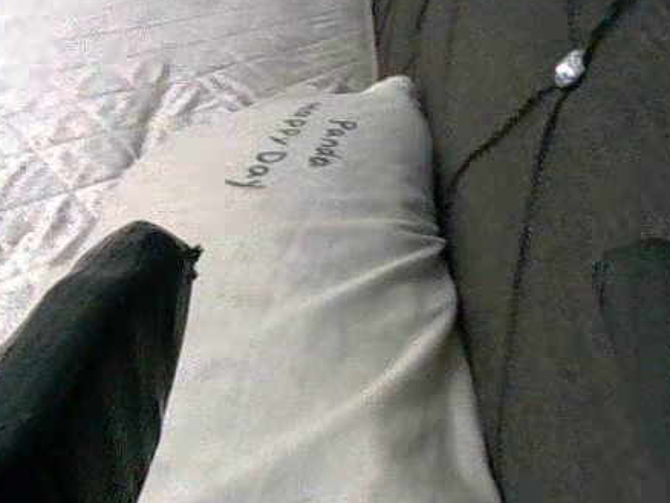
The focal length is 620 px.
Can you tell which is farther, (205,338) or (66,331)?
(205,338)

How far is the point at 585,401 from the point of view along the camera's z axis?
0.224m

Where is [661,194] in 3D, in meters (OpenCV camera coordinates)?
(0.101, -0.017, 0.191)

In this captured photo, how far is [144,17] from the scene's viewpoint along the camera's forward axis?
1036mm

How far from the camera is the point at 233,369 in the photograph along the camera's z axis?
30.1cm

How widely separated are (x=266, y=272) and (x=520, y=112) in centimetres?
16.1

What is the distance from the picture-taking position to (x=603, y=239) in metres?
0.223

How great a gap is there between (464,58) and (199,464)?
0.323 metres

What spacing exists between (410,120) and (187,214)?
21.8 cm

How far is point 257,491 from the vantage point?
0.252 m

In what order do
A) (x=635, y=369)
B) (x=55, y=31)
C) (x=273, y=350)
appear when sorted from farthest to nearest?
(x=55, y=31) > (x=273, y=350) > (x=635, y=369)

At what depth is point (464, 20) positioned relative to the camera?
0.456 metres

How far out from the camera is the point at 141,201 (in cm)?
44.9

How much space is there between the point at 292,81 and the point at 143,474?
2.884ft

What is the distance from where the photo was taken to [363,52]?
3.338 feet

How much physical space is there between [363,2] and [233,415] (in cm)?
106.2

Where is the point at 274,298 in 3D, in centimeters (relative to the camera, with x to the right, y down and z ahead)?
(-3.2, 2.5, 33.7)

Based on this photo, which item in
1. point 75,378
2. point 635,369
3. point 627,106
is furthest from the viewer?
point 627,106

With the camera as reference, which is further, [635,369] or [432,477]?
[432,477]

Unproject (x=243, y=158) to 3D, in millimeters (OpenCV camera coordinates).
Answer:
(-67, -68, 459)

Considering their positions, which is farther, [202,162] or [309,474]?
[202,162]

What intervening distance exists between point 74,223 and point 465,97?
1.387 ft

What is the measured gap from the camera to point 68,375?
0.064 meters
